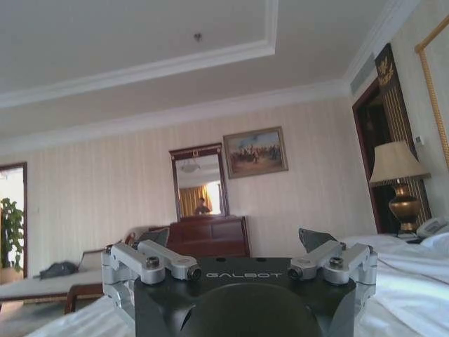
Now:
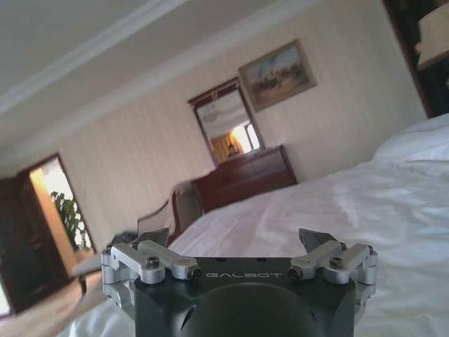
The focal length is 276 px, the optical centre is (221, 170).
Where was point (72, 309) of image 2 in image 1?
out of view
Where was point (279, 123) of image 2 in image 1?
[247, 195]
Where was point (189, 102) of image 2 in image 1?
[170, 152]
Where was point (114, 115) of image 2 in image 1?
[96, 143]
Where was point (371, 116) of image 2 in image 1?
[329, 212]
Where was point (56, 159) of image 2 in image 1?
[21, 168]
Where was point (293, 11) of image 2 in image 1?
[282, 103]
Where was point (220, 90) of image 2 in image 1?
[202, 150]
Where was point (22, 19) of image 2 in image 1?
[41, 43]
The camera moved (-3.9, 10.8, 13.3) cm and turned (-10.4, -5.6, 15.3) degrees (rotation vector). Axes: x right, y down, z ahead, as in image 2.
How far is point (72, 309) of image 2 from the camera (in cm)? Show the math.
Match in image 1: out of view, so can't triangulate
Estimated depth ≈ 297.0 cm
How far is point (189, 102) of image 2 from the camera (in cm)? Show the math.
Match in image 1: (170, 152)
Lens distortion: small
Without the rotation = (170, 152) rotated by (10.4, 5.6, -15.3) degrees = (187, 113)
Shift in y = 113 − 102 = 11 px
Pixels from centre = 113 − 170 = -57 px
Depth = (focal length × move down − pixels from centre × move ahead) / shift = (276 × 10.8 − (-57) × 13.3) / 11 = (2980.8 − (-758.1)) / 11 = 3738.9 / 11 = 339.9 cm
